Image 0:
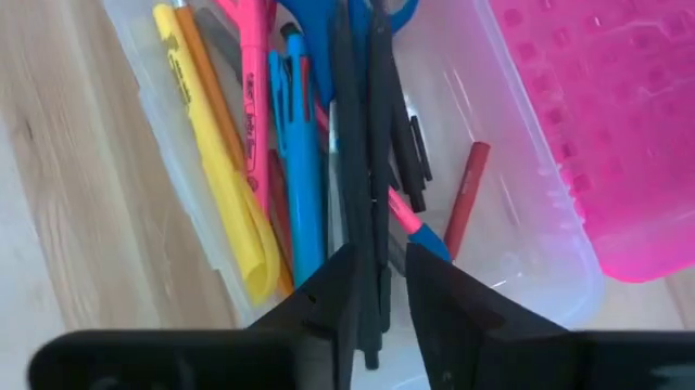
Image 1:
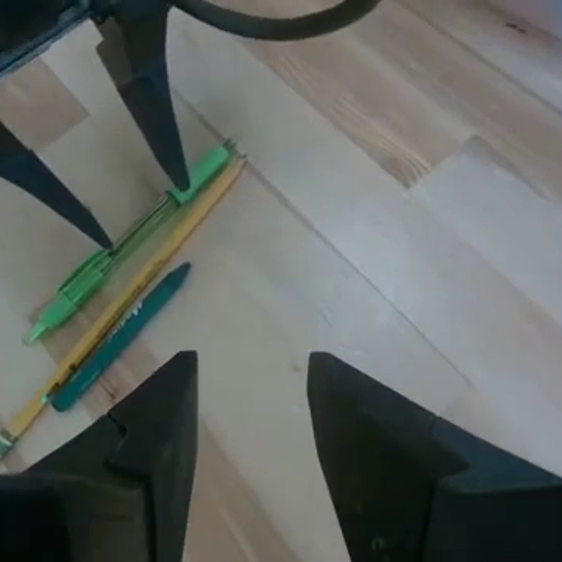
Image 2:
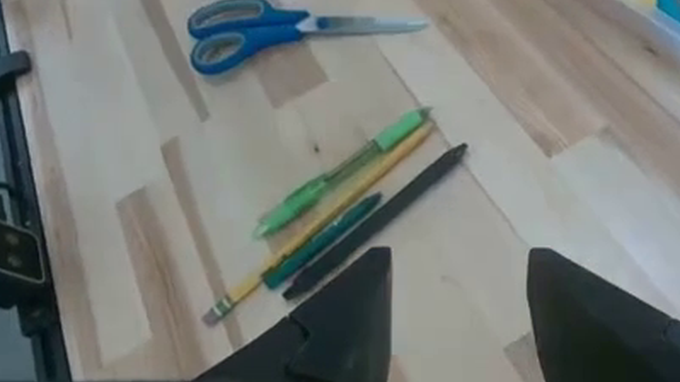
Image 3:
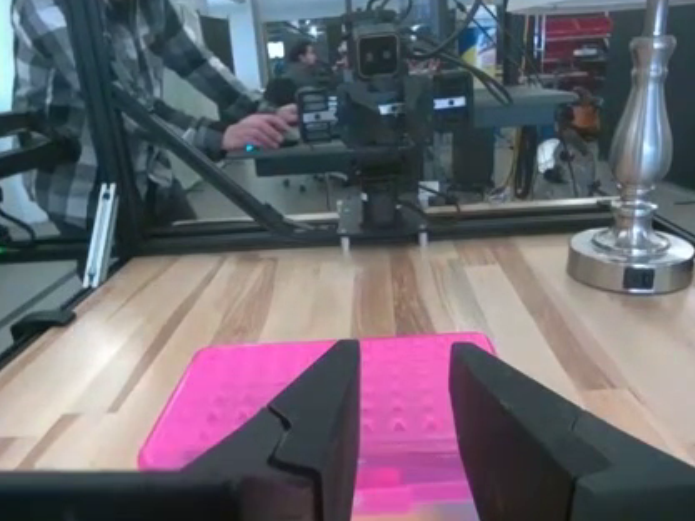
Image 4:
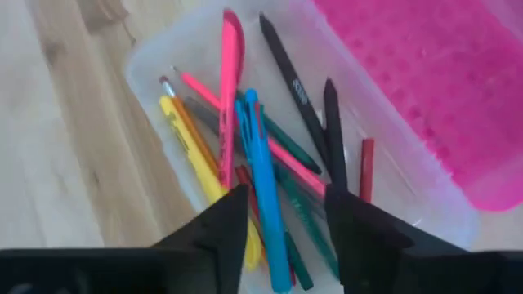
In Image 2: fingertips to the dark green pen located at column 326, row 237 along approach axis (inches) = 8.4
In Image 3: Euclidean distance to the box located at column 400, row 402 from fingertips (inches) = 8.0
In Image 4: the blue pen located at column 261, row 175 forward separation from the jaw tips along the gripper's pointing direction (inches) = 2.4
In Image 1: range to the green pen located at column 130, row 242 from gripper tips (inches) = 6.0
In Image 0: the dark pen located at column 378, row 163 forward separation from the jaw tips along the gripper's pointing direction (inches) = 1.6
